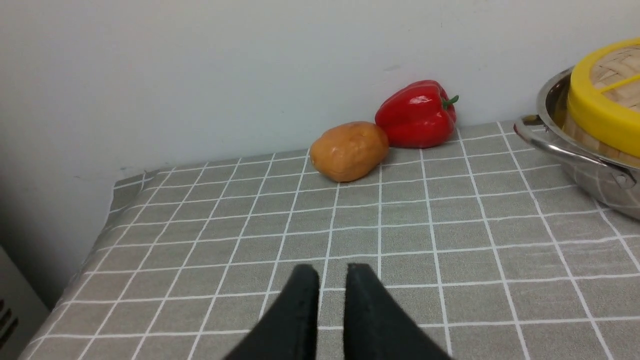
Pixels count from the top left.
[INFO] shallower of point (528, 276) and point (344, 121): point (528, 276)
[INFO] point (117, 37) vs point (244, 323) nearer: point (244, 323)
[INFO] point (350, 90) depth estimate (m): 0.555
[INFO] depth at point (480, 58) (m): 0.524
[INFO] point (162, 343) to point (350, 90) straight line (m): 0.351
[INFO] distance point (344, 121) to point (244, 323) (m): 0.305
